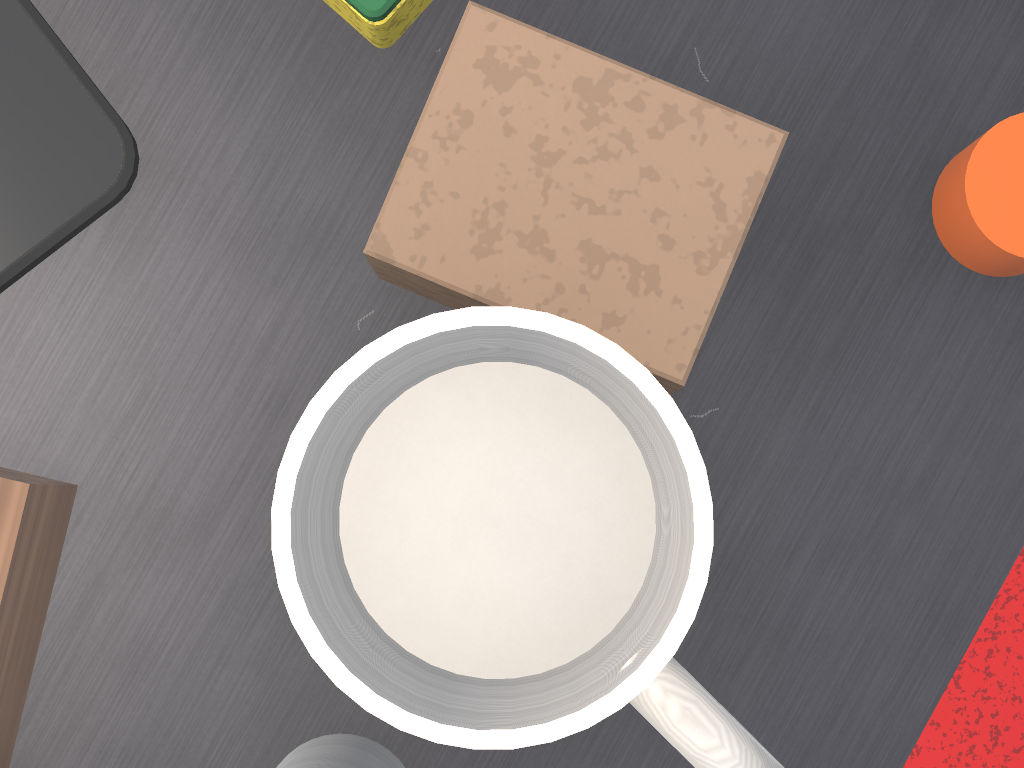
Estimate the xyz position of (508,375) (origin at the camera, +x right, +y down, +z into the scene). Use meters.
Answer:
(-0.001, -0.002, 0.431)

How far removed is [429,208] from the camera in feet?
1.275

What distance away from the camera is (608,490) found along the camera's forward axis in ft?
1.410

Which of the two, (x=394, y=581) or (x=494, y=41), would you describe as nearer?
(x=494, y=41)

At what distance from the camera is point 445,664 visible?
0.428 m

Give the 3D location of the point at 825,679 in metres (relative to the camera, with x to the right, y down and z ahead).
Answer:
(0.062, 0.058, 0.432)

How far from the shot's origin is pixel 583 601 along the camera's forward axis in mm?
429

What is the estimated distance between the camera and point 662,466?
38.5 centimetres

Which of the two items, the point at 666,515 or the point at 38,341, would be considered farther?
the point at 38,341

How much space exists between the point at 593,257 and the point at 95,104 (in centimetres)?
10.9

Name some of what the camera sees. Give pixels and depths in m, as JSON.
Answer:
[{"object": "box", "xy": [573, 192], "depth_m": 0.389}]

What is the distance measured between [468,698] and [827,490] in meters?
0.093

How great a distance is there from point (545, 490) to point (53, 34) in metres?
0.132

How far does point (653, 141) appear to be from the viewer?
0.389 metres

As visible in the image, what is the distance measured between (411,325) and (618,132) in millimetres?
71

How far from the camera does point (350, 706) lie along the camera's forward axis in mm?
432

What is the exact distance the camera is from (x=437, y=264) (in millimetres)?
388
